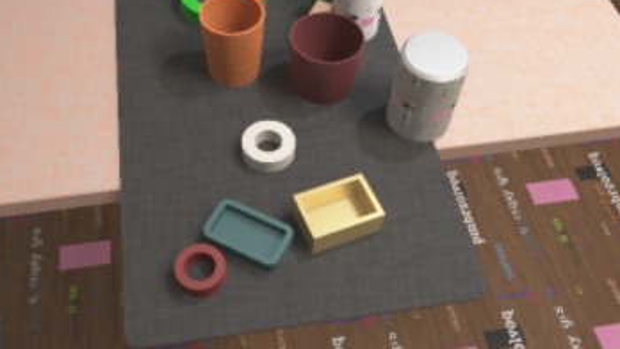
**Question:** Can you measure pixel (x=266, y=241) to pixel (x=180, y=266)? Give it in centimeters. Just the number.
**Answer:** 9.2

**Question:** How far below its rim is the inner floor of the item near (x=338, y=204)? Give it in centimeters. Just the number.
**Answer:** 2.6

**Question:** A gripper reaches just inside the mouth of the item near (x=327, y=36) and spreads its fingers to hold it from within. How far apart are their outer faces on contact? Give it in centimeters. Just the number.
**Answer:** 8.2

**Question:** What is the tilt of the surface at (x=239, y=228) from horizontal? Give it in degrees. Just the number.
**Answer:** 0

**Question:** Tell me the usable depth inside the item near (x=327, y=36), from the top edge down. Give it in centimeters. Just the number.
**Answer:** 7.2

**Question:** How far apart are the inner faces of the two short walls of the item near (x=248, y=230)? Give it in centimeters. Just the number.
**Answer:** 7.2

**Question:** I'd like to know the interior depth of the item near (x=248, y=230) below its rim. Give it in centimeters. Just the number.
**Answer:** 1.1

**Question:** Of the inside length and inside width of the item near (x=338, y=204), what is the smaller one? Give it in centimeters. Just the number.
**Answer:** 4.4

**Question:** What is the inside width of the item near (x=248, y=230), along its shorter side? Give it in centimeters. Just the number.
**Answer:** 3.7

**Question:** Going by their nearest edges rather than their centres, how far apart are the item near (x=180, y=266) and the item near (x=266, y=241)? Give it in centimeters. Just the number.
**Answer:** 0.8

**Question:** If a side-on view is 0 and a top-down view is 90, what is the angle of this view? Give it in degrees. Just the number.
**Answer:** 55

